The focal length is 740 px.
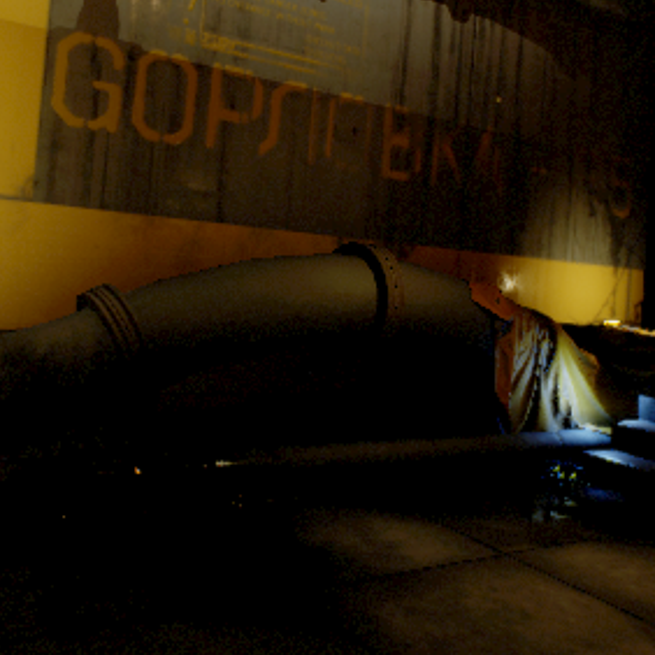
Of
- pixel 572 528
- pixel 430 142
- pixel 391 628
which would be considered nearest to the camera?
pixel 391 628

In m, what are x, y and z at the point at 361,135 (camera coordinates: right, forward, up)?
(0.32, 7.45, 1.99)

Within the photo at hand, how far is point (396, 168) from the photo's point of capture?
775 centimetres

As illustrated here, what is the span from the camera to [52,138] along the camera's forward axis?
5.70m

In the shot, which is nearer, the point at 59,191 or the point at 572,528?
the point at 572,528

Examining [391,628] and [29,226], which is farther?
[29,226]

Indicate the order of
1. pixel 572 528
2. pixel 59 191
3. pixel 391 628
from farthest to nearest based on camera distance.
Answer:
pixel 59 191
pixel 572 528
pixel 391 628

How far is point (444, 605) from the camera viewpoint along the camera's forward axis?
12.8 ft

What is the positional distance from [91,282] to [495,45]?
536 cm

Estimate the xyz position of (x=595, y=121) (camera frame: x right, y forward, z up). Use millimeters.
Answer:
(3348, 9506, 2662)

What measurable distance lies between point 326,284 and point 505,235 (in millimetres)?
3609

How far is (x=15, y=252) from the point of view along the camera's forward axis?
18.5 ft

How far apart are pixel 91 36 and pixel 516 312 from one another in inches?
183

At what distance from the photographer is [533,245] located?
9.06 m

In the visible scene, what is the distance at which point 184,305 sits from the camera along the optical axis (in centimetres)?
524

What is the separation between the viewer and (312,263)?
597 centimetres

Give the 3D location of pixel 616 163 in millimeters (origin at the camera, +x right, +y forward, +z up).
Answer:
(3693, 9812, 2188)

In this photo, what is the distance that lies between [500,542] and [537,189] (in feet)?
17.3

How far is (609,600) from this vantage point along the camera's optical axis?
421 centimetres

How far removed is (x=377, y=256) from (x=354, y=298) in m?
0.45

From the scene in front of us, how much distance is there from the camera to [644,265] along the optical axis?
10.3 metres

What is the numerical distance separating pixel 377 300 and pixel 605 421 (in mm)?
3029
